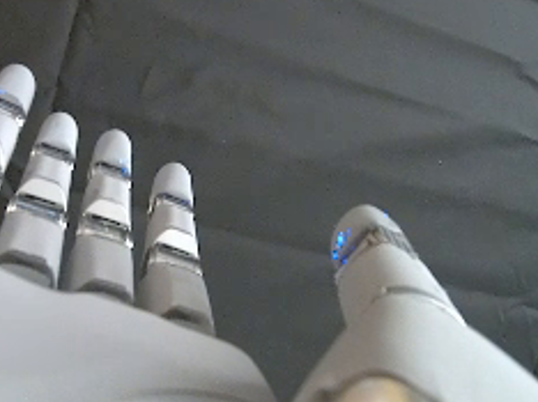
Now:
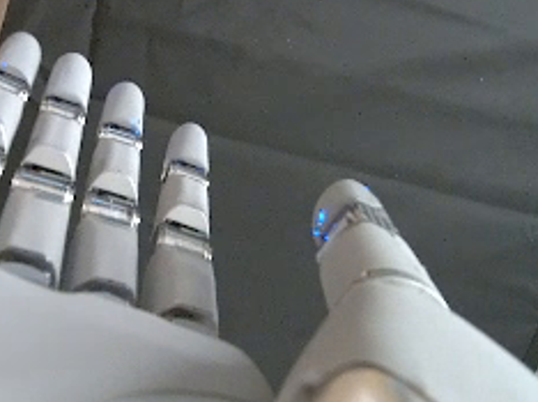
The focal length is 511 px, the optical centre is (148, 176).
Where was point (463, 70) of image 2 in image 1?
[422, 153]
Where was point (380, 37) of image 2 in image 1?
[340, 122]
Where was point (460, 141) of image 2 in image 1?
[425, 223]
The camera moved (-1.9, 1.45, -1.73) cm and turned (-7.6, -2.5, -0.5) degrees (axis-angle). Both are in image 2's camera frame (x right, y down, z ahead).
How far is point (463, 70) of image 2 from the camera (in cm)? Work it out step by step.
Match in image 1: (422, 153)
Lens distortion: small, but non-square pixels can throw off triangulation
Depth by eye ~ 64.6 cm
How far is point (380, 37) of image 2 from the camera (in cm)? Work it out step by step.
Match in image 1: (340, 122)
Lens distortion: small, but non-square pixels can throw off triangulation
Depth by eye ~ 62.0 cm
